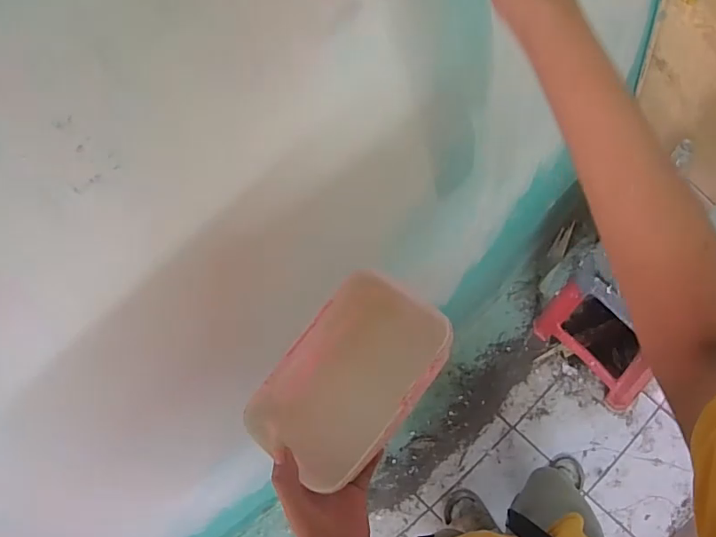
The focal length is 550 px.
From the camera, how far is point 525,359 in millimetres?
1402

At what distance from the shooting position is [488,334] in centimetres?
143.6

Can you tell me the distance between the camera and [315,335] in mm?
472

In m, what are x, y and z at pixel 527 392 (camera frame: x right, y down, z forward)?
(0.439, 0.331, 1.361)

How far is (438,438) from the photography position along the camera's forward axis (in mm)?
1366

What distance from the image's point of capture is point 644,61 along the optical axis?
1074 millimetres

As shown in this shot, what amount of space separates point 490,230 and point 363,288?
0.603 m

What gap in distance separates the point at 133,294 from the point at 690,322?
16.64 inches

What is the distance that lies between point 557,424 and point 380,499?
1.623ft

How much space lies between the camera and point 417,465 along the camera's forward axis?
1.356 m

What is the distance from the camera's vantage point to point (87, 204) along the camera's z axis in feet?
1.173

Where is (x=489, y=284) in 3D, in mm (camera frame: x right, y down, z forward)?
(350, 46, 1429)

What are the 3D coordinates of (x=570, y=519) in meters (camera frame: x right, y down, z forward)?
(0.236, 0.288, 0.538)

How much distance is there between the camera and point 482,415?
4.518ft

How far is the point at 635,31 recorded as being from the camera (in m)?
0.973
